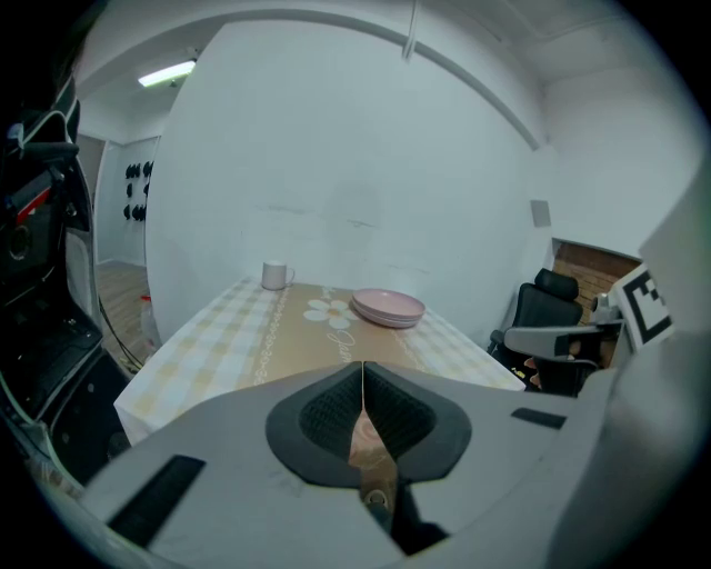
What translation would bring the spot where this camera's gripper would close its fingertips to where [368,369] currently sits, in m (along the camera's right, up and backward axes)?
(-0.003, 0.000, 0.014)

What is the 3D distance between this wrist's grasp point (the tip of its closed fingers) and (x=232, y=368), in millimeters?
261

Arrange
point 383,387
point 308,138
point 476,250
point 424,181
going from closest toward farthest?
point 383,387, point 308,138, point 424,181, point 476,250

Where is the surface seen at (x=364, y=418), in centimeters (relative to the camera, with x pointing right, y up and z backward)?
(0.8, -19.3, -20.0)

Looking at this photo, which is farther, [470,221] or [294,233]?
[470,221]

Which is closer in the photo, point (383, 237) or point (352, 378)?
point (352, 378)

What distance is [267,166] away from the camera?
509mm

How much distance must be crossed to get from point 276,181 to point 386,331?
25.74 inches

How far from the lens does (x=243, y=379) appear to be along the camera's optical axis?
21.0 centimetres

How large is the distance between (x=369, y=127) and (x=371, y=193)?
293 mm

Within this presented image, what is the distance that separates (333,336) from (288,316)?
0.138 meters

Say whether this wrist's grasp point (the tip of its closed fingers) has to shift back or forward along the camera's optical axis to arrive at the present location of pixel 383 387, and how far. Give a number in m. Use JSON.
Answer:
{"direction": "back", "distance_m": 0.027}

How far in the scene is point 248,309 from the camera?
0.399m

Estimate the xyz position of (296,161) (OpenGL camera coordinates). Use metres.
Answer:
(-0.239, 0.460, -0.530)

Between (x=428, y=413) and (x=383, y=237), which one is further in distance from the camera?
(x=383, y=237)

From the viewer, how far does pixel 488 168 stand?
2.350 ft

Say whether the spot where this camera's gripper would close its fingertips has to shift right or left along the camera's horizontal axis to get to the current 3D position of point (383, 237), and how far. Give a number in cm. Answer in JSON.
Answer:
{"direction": "right", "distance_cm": 9.7}

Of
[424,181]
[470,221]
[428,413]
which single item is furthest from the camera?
[470,221]

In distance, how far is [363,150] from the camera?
570 mm

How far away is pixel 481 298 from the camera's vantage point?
981 millimetres

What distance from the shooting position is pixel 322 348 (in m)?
0.335

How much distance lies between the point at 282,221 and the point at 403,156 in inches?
22.77

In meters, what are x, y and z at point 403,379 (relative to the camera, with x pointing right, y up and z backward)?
(0.024, -0.052, -0.081)

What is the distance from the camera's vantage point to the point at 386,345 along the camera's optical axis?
15.53 inches

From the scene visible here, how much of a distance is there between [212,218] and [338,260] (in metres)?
0.544

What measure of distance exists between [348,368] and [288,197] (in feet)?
2.160

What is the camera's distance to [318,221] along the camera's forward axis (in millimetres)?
621
